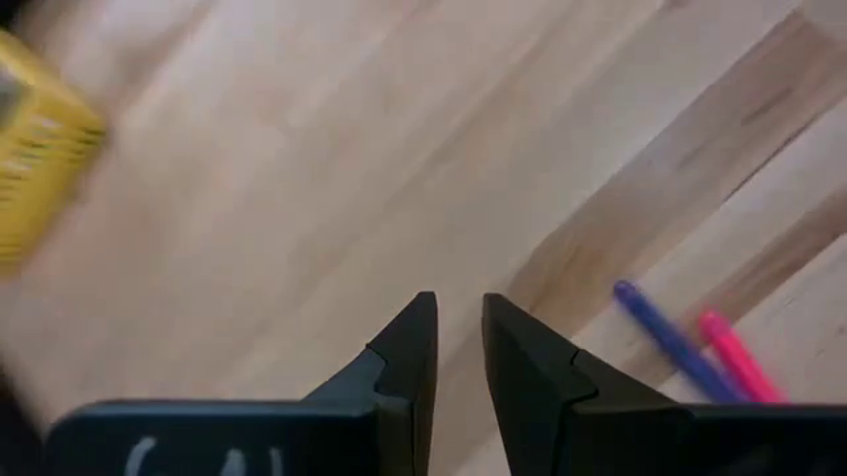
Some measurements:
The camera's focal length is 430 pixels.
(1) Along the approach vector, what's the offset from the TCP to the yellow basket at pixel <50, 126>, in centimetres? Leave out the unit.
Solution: 13.2
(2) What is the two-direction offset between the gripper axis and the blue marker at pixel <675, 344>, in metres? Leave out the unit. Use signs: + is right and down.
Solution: [0.107, 0.059]
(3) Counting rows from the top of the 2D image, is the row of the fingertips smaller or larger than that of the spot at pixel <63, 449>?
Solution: Smaller
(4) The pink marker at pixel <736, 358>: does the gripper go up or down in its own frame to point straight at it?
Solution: down
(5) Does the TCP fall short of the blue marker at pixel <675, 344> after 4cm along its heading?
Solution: Yes
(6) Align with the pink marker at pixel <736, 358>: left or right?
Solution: right
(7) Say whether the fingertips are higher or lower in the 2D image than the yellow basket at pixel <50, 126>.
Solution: Lower
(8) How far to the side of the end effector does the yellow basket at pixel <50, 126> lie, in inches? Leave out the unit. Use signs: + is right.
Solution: -8.1
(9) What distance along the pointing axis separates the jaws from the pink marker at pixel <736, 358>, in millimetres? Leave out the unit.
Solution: 68
